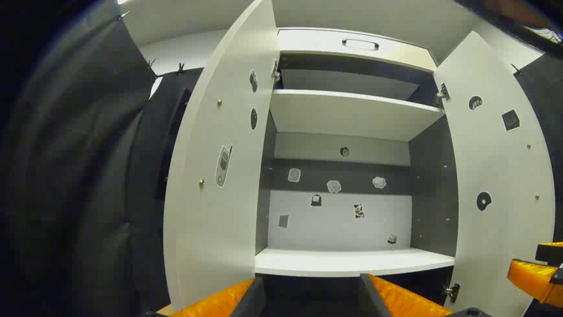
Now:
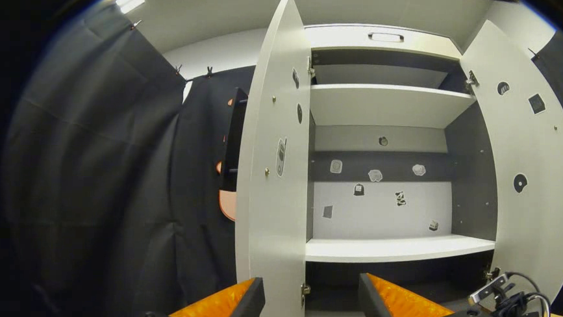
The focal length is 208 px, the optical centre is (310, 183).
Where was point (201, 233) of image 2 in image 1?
[156, 236]
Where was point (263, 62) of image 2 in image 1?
[212, 63]
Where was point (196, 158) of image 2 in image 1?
[155, 156]
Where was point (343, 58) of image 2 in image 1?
[312, 63]
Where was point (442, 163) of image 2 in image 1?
[404, 177]
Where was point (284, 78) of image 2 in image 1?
[238, 81]
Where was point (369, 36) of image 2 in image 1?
[343, 42]
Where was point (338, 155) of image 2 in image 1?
[297, 163]
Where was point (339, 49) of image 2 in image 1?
[310, 53]
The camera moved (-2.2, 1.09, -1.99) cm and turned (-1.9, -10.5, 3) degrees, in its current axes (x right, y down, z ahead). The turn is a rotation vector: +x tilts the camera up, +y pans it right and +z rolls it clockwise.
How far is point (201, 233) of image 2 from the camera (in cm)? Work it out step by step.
Match in image 1: (156, 236)
Lens distortion: too large to triangulate
Depth by eye ≈ 97.3 cm
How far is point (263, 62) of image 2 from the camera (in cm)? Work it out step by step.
Match in image 1: (212, 63)
Lens distortion: too large to triangulate
Depth by eye ≈ 19.7 cm
